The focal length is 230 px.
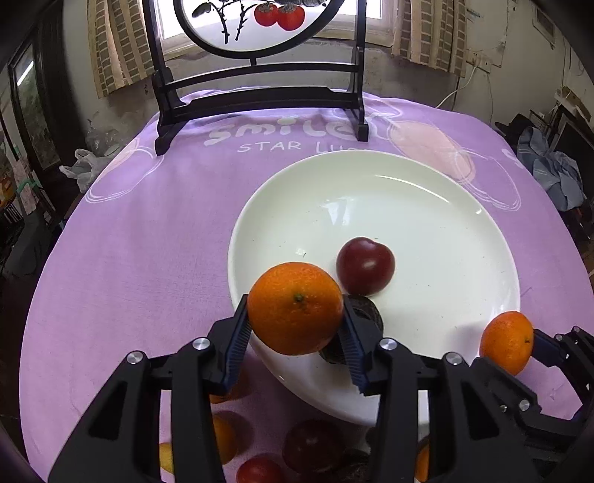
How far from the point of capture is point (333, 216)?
0.703 ft

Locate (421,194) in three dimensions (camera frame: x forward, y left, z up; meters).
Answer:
(0.220, -0.141, 0.056)

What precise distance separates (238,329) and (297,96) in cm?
37.5

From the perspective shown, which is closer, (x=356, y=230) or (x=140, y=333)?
(x=140, y=333)

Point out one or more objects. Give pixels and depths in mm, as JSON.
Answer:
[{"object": "mandarin", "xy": [295, 308], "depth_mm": 89}, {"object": "white plate", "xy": [427, 208], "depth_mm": 214}, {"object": "purple-clothed counter", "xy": [148, 241], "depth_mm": 204}]

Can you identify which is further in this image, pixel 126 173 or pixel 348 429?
pixel 126 173

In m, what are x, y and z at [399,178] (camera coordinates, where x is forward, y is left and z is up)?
(0.228, -0.118, 0.074)

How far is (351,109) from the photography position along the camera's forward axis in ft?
1.110

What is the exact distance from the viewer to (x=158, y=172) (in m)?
0.276

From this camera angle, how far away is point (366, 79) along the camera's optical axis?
2.508 ft

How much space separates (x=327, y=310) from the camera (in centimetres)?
9.3

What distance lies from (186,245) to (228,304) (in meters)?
0.076

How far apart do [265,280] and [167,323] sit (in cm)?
11.8

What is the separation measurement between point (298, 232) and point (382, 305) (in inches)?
3.76

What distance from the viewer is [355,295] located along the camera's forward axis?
144mm

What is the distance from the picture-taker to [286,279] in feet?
0.318

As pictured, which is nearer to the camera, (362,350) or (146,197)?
(362,350)

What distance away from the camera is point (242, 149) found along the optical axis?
11.33 inches
